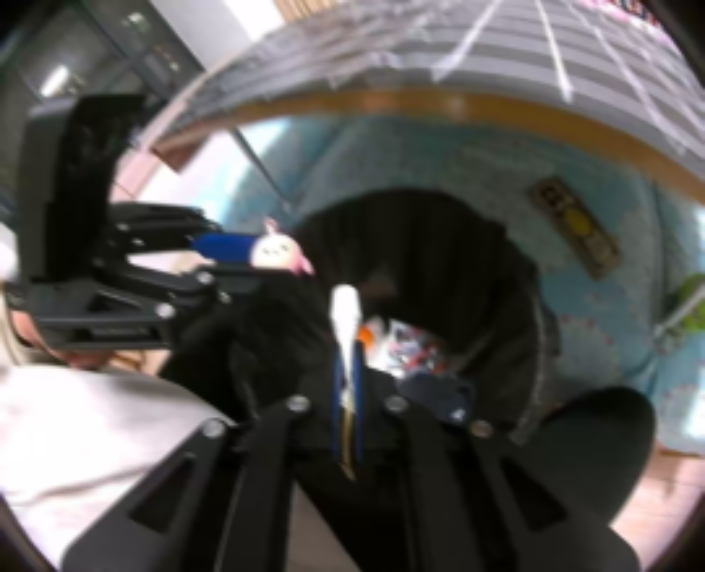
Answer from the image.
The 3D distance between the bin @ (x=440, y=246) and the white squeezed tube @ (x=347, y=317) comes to 11.0 centimetres.
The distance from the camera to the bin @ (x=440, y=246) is 19.7 centimetres.
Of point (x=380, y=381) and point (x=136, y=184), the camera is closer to point (x=380, y=381).
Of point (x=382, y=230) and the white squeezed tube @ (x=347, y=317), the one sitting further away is point (x=382, y=230).
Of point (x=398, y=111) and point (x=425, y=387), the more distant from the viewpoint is point (x=425, y=387).
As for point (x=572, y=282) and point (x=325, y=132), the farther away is point (x=325, y=132).
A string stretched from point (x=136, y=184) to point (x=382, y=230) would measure 139.9 centimetres.
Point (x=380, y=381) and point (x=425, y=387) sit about 15.1 centimetres from each other.
